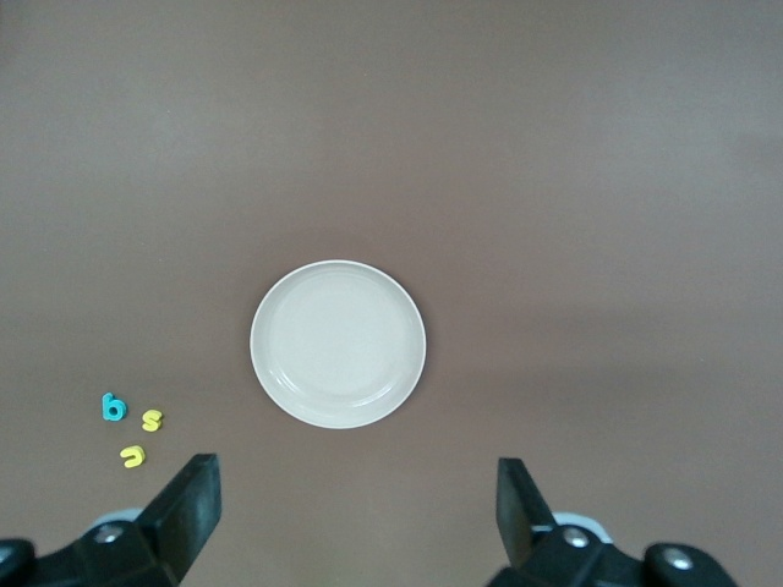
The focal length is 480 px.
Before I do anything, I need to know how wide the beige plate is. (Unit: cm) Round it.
20
